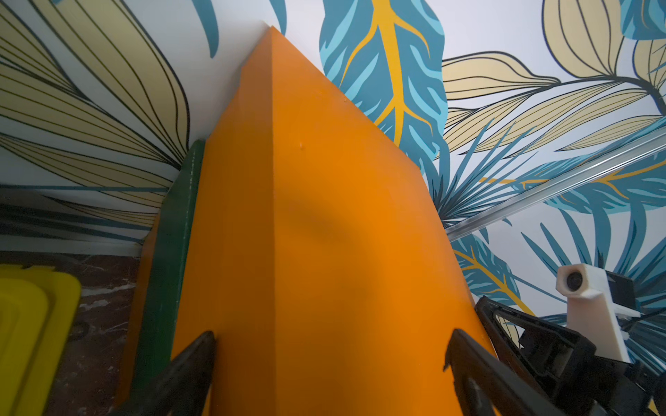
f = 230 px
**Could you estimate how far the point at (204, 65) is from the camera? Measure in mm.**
190mm

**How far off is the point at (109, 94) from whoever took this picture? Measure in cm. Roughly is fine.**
19cm

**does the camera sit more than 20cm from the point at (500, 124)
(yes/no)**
yes

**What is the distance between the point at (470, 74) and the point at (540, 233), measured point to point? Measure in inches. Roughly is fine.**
20in

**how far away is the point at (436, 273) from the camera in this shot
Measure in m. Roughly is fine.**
0.20m

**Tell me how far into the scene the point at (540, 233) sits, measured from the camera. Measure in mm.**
577mm

